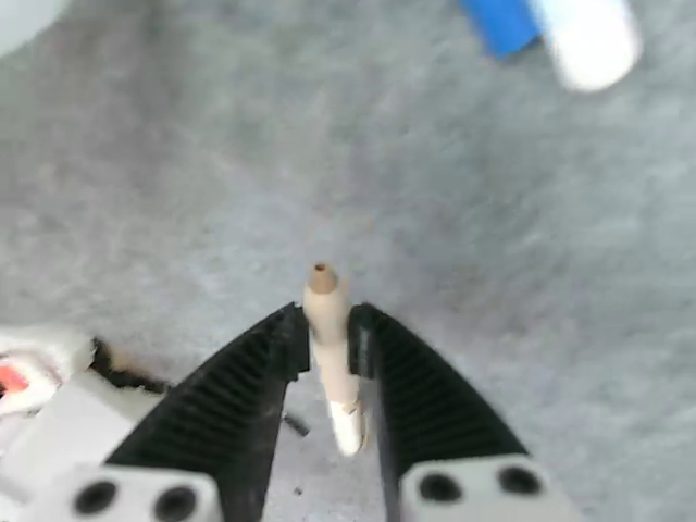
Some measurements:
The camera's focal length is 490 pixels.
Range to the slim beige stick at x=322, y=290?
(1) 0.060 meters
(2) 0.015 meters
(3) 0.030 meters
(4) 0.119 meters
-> (4) 0.119 meters
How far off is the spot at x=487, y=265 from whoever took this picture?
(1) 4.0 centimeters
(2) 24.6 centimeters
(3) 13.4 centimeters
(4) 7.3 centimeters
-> (3) 13.4 centimeters
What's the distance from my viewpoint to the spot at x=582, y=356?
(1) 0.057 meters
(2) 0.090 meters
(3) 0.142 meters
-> (3) 0.142 meters
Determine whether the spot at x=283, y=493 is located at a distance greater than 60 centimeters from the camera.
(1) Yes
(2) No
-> (2) No
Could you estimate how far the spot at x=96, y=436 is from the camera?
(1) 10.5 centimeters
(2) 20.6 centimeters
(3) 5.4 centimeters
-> (2) 20.6 centimeters
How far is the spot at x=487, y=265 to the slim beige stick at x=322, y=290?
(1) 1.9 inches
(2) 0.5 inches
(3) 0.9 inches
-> (1) 1.9 inches
